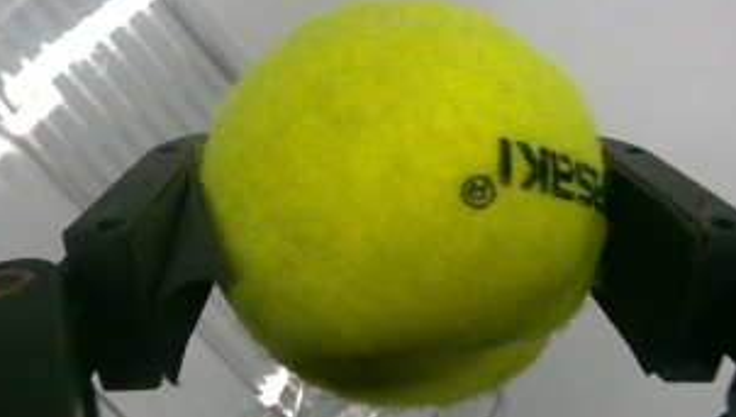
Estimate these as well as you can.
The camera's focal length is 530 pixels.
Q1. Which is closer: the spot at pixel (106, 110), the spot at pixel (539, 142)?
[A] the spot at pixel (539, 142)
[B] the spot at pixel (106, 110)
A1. A

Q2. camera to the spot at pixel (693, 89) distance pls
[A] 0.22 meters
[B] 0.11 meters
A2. A

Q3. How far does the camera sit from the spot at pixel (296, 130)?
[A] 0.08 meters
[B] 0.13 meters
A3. A

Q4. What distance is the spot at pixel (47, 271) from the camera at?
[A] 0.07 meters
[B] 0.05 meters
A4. A

